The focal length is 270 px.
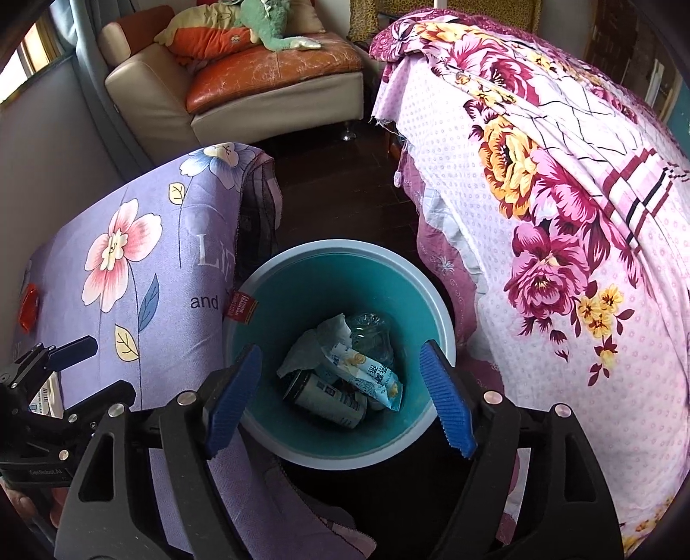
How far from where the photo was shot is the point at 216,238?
253 mm

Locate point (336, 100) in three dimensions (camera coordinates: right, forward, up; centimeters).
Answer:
(-1.9, 81.5, 65.2)

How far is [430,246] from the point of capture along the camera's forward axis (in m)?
0.51

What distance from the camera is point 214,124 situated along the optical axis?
2.486 ft

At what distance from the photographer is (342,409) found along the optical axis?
1.111 ft

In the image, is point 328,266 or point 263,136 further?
point 263,136

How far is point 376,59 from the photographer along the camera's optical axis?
1.511 ft

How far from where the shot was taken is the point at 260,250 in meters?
0.55

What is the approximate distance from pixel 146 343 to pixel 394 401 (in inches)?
11.84

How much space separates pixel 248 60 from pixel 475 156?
37.72 inches

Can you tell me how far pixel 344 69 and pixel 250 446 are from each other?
1014 millimetres

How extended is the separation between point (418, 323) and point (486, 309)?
0.10 metres

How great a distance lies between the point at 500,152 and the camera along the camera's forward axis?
243 mm

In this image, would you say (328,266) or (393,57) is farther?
(393,57)

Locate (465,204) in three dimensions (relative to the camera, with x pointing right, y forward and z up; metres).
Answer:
(0.179, 0.343, 0.106)

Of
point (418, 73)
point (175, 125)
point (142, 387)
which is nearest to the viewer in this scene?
point (142, 387)

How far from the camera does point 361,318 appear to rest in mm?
374

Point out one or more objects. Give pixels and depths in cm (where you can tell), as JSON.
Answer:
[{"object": "teal bin", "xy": [431, 297], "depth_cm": 25.8}, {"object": "clear bottle", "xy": [373, 334]}, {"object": "snack wrapper", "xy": [371, 379], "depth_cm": 33.2}, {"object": "can", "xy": [324, 399], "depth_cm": 33.6}]
